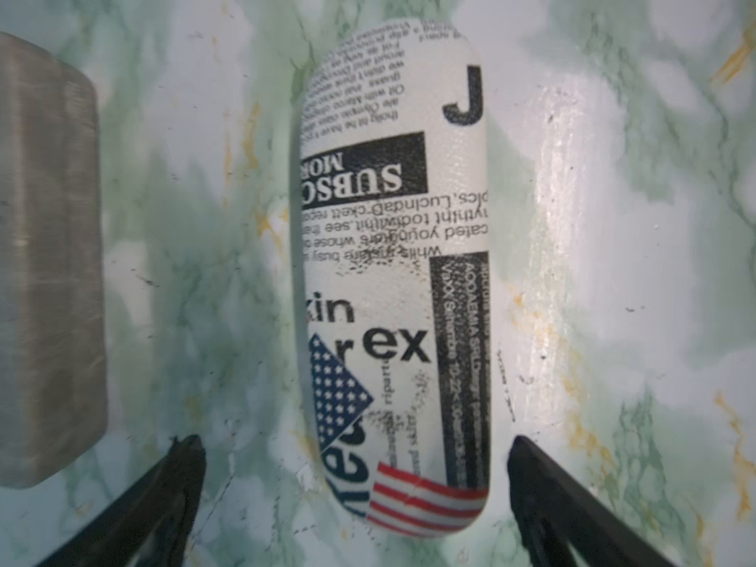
Query: How far away is the eyeglass case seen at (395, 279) from the hand's fingertips? In mm, please. Digits only.
Result: 50
